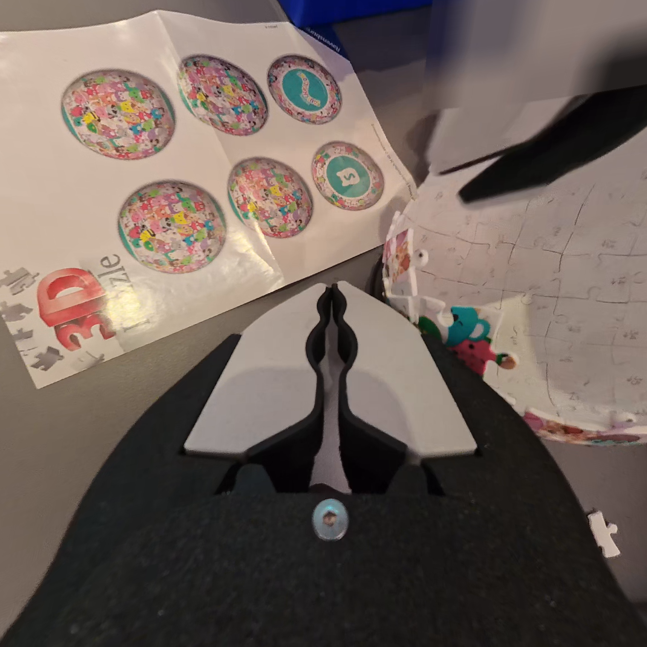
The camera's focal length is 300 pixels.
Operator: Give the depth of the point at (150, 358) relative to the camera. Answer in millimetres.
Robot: 134mm.
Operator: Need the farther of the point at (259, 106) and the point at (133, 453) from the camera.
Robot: I'd go with the point at (259, 106).
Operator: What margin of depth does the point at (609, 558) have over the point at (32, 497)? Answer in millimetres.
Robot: Estimated 86mm.
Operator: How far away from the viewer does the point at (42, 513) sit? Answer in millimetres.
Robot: Approximately 118mm.
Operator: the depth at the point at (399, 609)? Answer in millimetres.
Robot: It's roughly 42mm from the lens.
